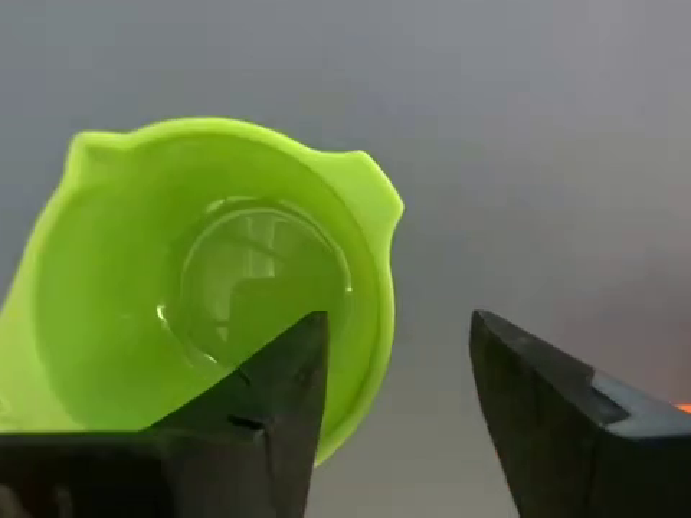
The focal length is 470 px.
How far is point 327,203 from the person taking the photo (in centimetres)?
11.4

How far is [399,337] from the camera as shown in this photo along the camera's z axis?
15.7cm

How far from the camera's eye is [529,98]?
14.9cm

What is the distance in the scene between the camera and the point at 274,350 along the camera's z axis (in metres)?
0.09

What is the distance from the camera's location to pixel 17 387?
3.86 inches

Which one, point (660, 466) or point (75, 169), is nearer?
point (660, 466)

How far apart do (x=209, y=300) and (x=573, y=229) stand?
4.56 inches

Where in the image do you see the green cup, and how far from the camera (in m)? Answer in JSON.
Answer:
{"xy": [203, 281], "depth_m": 0.141}

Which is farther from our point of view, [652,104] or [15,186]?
[15,186]

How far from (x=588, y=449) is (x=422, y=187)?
0.343ft

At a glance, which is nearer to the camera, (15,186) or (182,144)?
(182,144)

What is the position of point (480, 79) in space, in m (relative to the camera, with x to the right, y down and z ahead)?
(0.044, -0.058, 0.151)

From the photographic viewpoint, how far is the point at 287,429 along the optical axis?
66 mm

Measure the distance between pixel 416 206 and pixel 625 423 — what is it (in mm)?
104

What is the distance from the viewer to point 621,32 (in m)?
0.14

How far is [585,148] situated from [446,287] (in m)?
0.06

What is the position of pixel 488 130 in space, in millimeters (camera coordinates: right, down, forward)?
(46, -42, 151)

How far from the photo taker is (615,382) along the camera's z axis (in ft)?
0.23
